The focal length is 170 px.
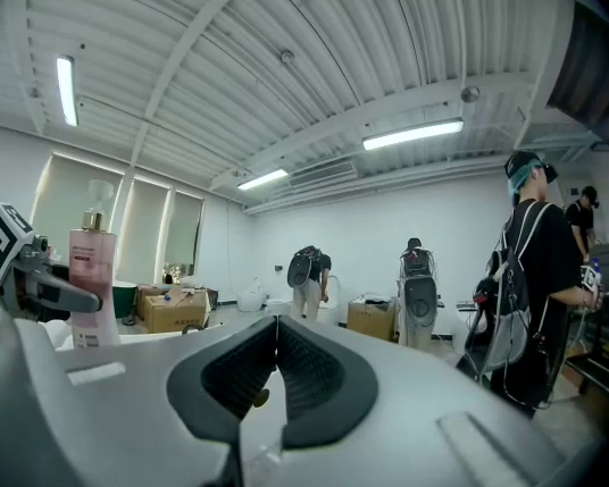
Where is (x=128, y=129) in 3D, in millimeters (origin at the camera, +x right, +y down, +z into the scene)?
(-4573, -3036, 2573)

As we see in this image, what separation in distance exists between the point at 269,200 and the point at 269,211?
0.822 metres

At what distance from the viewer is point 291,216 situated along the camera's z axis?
6985 mm

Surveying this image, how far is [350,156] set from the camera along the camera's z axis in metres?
4.519

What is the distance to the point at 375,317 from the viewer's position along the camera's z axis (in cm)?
362.9

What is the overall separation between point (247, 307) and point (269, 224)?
11.978 ft

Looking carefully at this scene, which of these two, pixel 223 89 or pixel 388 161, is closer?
pixel 223 89

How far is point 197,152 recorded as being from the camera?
4059 mm

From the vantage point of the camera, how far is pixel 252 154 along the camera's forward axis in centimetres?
452.8

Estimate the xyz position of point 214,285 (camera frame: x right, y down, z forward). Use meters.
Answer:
(-3.524, 1.725, 6.164)

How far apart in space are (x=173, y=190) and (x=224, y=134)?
3.376 metres

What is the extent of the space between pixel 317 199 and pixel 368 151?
263.9cm

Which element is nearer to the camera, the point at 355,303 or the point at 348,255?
the point at 355,303

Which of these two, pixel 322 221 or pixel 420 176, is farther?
pixel 322 221

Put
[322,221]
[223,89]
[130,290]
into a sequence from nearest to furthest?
1. [223,89]
2. [130,290]
3. [322,221]

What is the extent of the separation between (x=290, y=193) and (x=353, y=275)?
3693 mm

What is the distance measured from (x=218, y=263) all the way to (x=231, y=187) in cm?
311.4

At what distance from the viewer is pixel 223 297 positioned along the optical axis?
637.9 cm

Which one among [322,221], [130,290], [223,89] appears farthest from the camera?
[322,221]

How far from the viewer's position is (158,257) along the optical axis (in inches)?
184.09

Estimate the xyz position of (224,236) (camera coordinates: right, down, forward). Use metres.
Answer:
(-3.346, -0.264, 6.715)

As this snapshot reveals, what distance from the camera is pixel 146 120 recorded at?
2.440 m

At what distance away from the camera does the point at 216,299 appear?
5.850 meters
